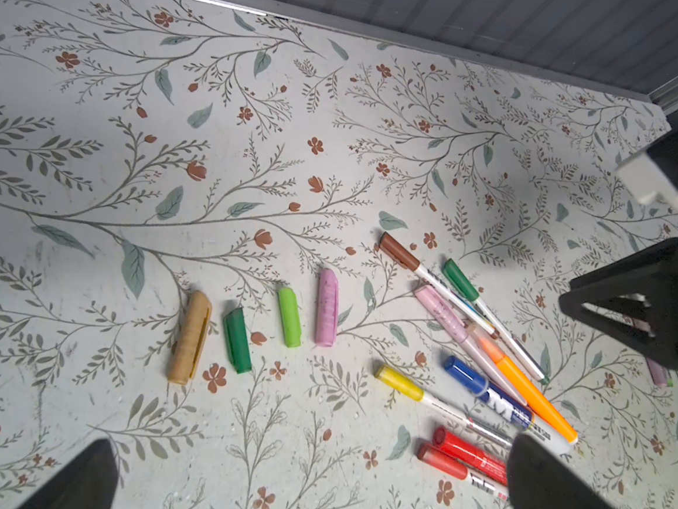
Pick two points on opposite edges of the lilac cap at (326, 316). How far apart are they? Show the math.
Physical span ≈ 5.8 cm
Edges: (325, 347), (329, 269)
Apparent span = √((329 − 325)² + (347 − 269)²) = 78 px
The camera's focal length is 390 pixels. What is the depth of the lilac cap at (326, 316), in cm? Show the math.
Distance = focal length × physical span ÷ apparent span = 390 × 5.8 ÷ 78 = 29.0 cm
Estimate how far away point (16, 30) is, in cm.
30.4
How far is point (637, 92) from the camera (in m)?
0.749
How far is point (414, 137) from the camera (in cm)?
43.5
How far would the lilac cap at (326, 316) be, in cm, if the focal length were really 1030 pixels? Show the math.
Distance = focal length × physical span ÷ apparent span = 1030 × 5.8 ÷ 78 = 76.6 cm
